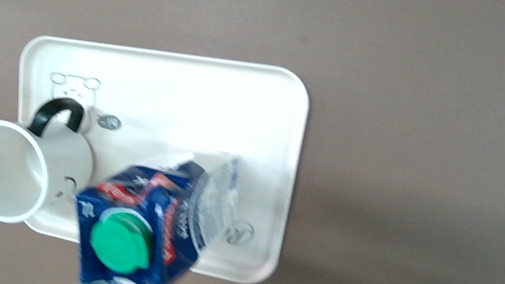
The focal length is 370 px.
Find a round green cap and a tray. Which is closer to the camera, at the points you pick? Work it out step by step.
Round green cap: at (121, 237), depth ≈ 19.1 cm
Tray: at (153, 102), depth ≈ 38.4 cm
Compare the depths: 19.1 < 38.4
Answer: round green cap
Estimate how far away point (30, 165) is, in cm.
41.7
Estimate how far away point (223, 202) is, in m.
0.33
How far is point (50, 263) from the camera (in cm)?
45.1
